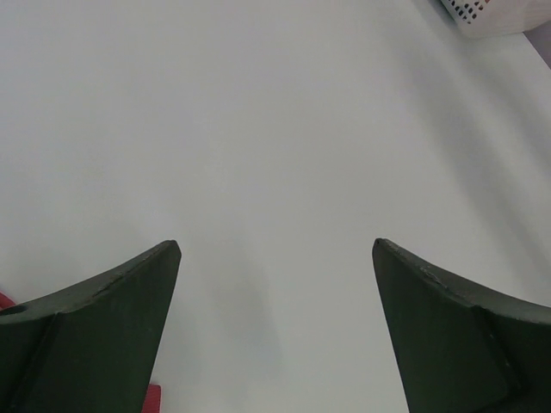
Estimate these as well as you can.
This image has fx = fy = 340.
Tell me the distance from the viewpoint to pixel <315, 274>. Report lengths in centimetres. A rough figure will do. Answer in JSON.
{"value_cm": 29}
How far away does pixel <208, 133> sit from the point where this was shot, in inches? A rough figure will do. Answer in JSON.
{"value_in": 12}
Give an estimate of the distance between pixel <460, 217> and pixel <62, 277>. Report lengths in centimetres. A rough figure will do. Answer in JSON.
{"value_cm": 38}
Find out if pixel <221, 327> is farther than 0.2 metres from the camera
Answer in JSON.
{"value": true}
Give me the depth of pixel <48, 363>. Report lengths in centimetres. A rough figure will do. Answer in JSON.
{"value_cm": 6}
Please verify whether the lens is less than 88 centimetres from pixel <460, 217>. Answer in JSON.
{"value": true}
